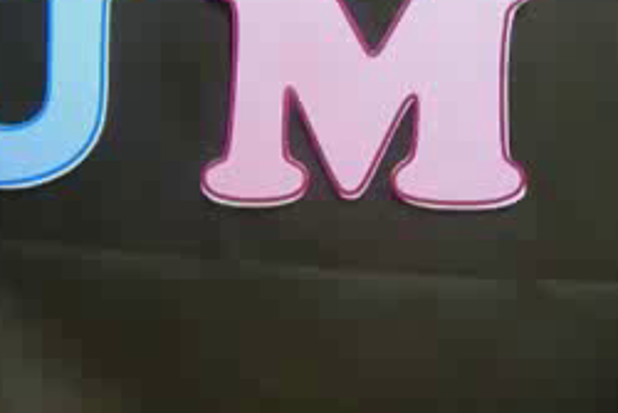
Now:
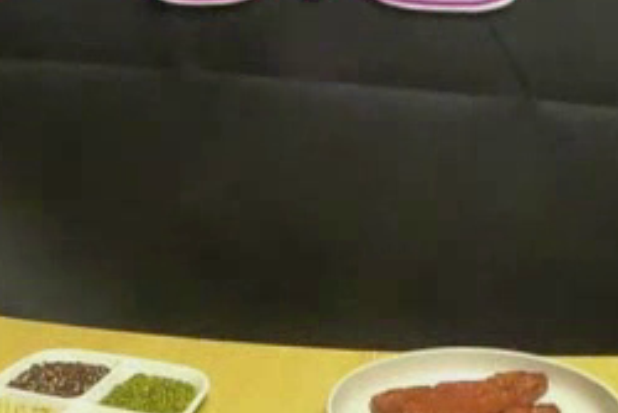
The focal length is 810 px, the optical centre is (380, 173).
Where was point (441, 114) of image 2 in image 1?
[459, 295]
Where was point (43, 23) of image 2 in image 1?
[101, 210]
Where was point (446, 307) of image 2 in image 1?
out of view
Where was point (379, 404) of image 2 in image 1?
out of view
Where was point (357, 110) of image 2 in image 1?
[388, 292]
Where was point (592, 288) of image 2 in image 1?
out of view
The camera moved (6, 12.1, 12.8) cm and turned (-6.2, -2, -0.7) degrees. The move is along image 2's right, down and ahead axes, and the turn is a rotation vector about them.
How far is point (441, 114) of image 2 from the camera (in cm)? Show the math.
In image 1: (459, 295)
Lens distortion: too large to triangulate
Depth by eye ~ 74.8 cm
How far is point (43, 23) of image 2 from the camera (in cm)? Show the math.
In image 1: (101, 210)
Lens distortion: too large to triangulate
Depth by eye ~ 72.2 cm
